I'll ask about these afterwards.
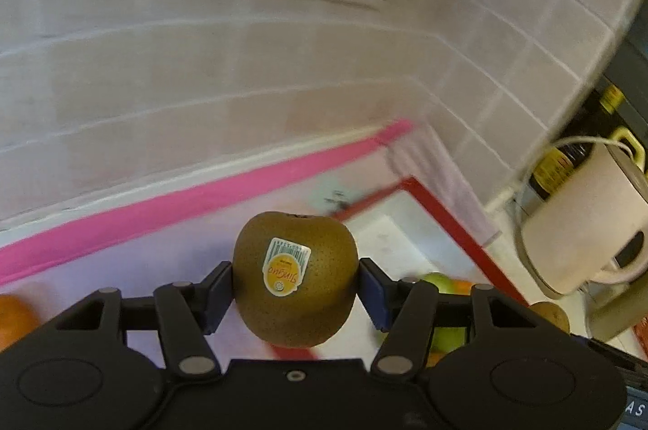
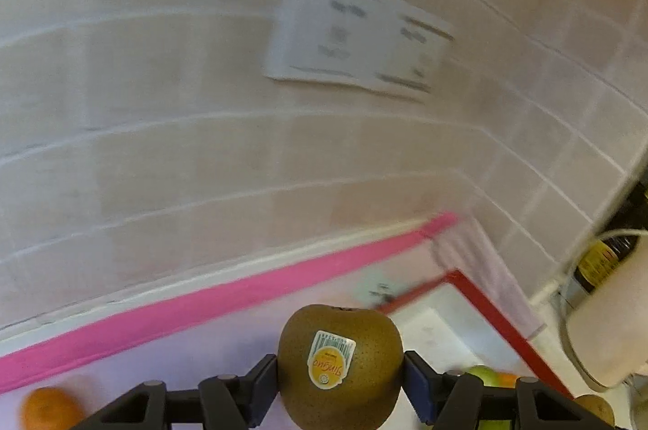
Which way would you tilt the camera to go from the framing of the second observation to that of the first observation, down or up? down
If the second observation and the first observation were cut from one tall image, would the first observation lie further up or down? down
